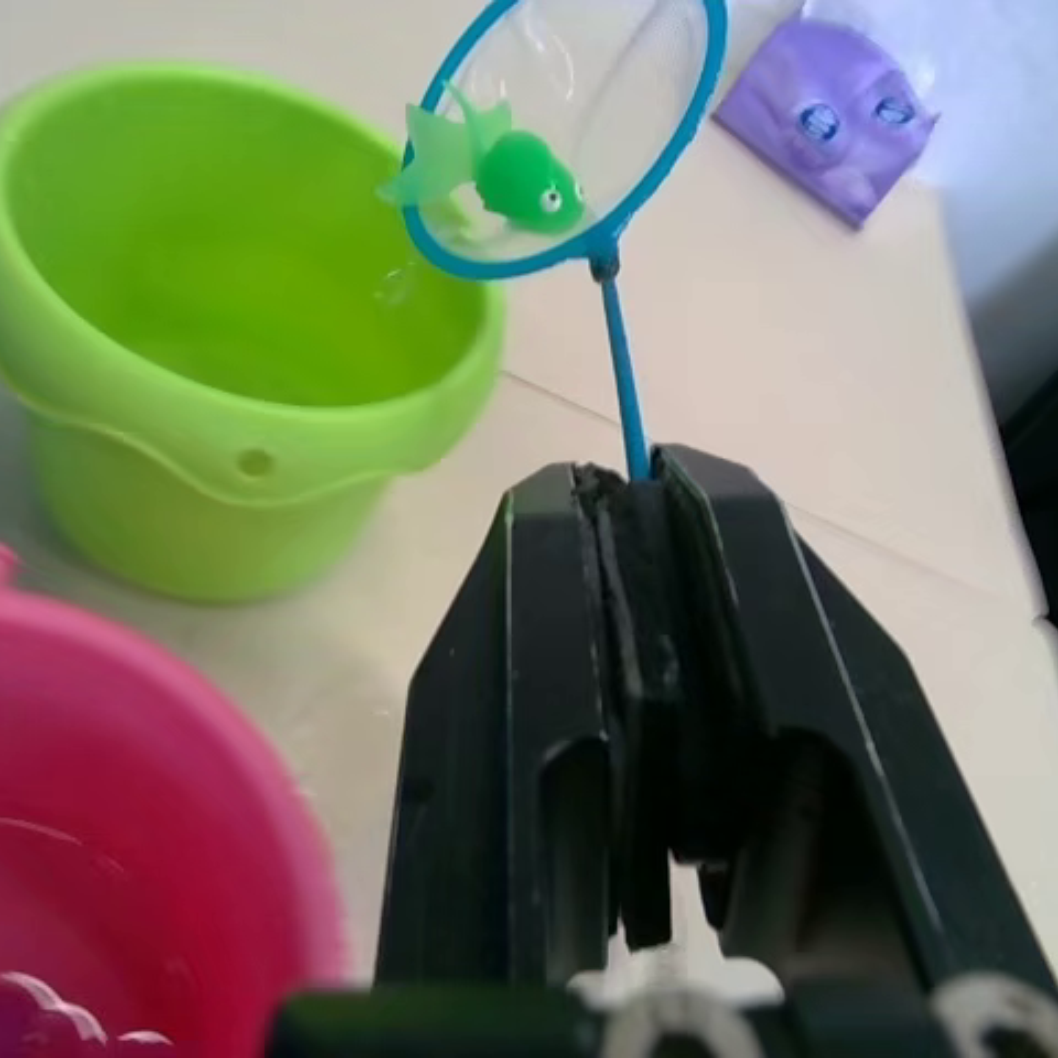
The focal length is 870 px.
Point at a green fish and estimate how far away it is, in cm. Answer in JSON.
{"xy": [505, 175], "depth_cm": 16.9}
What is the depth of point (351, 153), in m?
0.210
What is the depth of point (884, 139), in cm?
58.7
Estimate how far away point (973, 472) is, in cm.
48.7
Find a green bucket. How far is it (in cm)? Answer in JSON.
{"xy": [219, 331], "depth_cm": 24.6}
